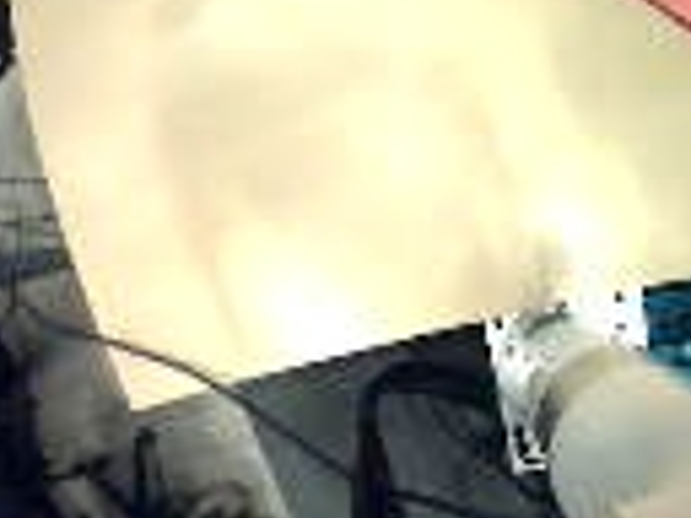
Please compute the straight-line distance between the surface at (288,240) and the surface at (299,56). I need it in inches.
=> 6 inches.
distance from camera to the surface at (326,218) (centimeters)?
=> 33 centimeters.
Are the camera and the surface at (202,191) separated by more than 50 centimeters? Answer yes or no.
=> No.
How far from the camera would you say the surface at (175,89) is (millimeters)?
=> 351 millimeters.
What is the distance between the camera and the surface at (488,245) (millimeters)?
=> 298 millimeters.
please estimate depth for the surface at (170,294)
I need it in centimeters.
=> 36 centimeters.
